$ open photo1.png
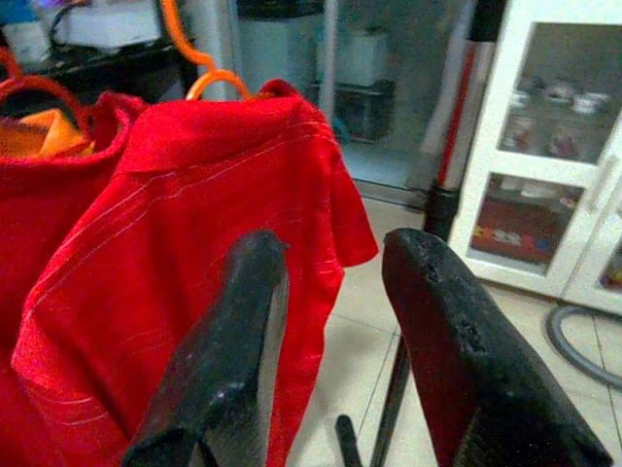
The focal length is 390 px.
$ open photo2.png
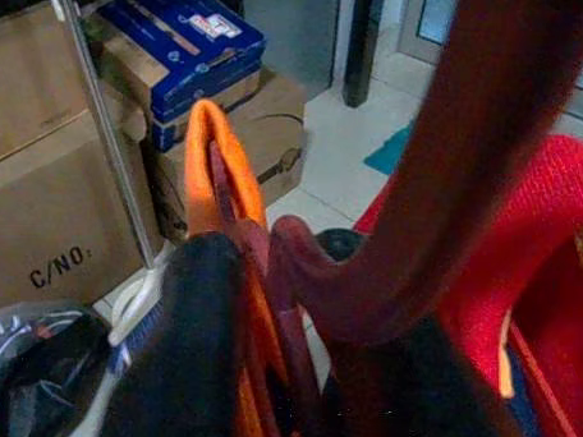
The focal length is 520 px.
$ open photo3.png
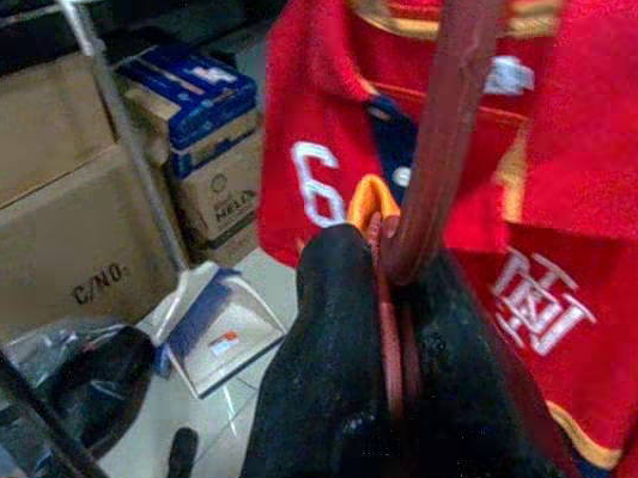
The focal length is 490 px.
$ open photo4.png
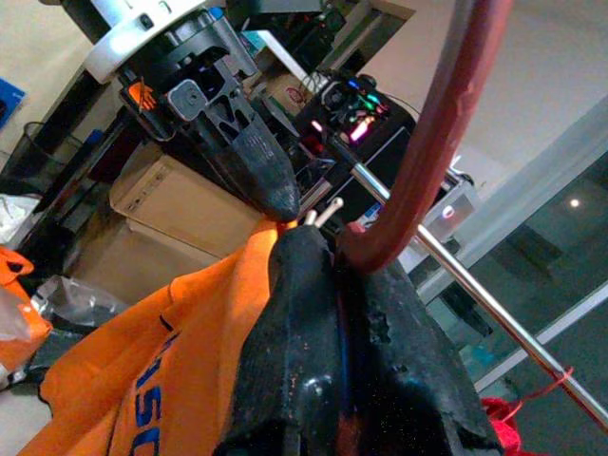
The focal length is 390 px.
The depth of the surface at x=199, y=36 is 16.2 cm.
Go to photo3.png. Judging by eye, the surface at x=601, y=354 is 26.8 cm from the camera.
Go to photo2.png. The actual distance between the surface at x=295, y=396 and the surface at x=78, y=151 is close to 81.0 cm.
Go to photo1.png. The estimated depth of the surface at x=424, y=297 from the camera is 7.6 cm.
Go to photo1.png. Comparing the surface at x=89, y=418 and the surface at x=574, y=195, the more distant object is the surface at x=574, y=195.
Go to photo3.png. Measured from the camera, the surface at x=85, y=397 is 89.5 cm away.
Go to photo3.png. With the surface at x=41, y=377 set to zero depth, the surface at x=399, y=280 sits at -82.8 cm.
